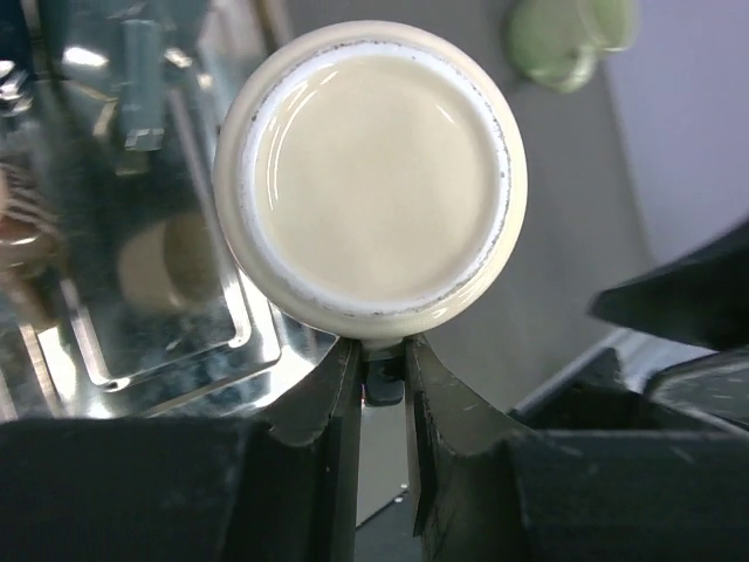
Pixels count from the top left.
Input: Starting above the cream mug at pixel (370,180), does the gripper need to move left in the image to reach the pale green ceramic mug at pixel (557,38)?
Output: no
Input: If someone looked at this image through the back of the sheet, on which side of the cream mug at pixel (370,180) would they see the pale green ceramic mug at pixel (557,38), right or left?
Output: left
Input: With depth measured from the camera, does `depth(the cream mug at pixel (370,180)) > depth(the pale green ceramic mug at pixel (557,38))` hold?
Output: no
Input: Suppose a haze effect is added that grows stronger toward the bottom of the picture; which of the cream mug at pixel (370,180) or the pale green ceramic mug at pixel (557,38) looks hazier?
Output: the cream mug
